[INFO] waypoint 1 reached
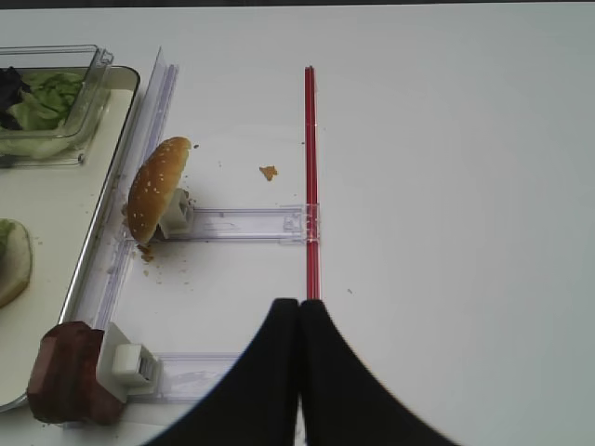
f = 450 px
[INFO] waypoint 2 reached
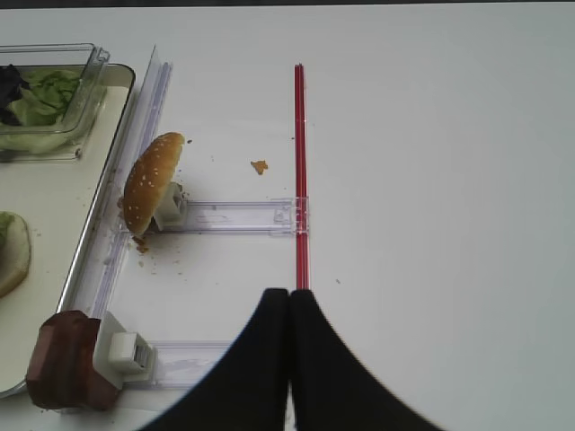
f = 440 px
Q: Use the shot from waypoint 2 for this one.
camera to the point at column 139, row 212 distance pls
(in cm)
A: 34.1
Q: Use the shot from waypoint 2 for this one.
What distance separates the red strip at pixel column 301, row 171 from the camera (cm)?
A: 44.1
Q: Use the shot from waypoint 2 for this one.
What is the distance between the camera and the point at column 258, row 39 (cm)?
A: 57.9
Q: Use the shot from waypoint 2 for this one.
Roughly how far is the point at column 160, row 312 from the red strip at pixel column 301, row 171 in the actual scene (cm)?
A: 18.8
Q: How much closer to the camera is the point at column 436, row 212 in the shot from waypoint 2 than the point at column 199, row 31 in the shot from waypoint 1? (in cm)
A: 18.3
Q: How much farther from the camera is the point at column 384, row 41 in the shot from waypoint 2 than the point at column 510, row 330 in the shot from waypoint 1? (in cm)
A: 22.3
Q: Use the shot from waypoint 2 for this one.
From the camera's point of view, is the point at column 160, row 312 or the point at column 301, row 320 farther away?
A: point at column 160, row 312
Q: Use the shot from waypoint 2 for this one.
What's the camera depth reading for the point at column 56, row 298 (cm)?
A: 36.2
